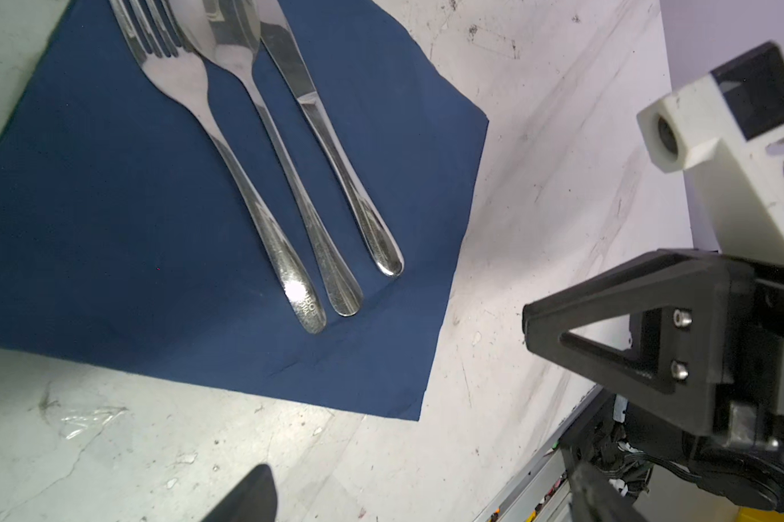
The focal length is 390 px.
**Question:** From the gripper, is the knife at (276, 35) toward the left or right edge of the image?
**Answer:** left

**Question:** Where is the knife at (276, 35) relative to the navy paper napkin at (101, 261) in the image, left or right?
**Answer:** right

**Question:** Does a 4 centimeters forward stroke of the gripper carry the fingertips past the navy paper napkin at (101, 261)? True or false?
**Answer:** false

**Question:** Image-space vertical direction of the navy paper napkin at (101, 261) relative to the fork at (169, 64): up or down?
**Answer:** down

